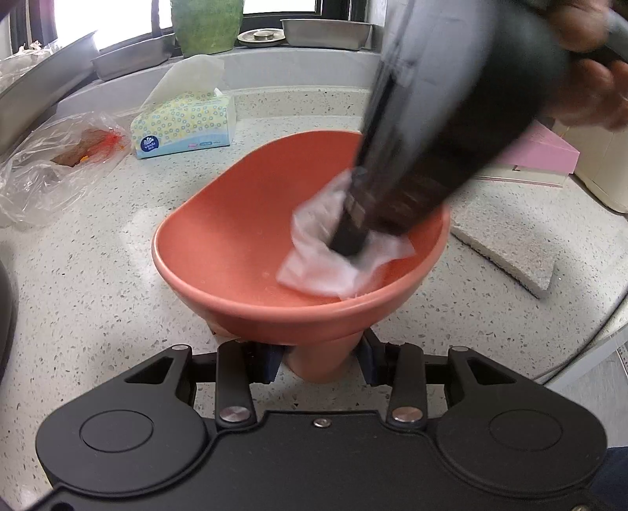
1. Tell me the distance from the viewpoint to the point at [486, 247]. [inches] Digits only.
8.8
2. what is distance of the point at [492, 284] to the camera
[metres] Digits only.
0.210
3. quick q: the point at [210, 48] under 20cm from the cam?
no
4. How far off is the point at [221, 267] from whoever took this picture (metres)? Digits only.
0.137
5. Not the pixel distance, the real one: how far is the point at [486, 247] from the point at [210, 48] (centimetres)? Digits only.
45.2
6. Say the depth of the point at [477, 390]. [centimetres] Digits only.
6.3
